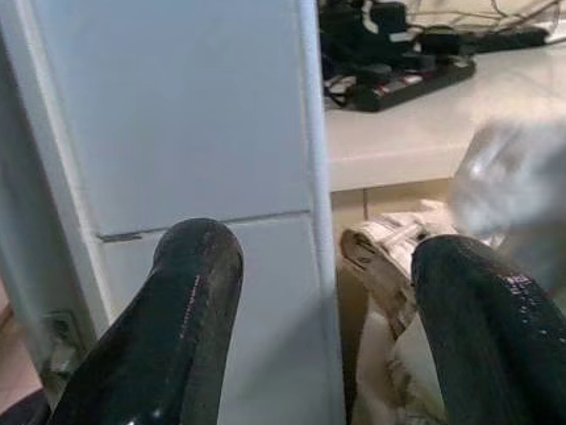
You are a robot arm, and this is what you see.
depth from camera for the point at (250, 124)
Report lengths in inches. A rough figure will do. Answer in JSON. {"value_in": 11}
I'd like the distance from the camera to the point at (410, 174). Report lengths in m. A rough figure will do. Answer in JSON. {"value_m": 0.56}
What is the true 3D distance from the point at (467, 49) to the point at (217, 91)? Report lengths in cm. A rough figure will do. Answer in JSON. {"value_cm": 67}
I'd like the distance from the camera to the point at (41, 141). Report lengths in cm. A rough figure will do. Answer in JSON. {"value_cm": 26}
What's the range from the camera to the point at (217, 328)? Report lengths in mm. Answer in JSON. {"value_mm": 79}
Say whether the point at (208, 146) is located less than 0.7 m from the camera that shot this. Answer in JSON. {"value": true}
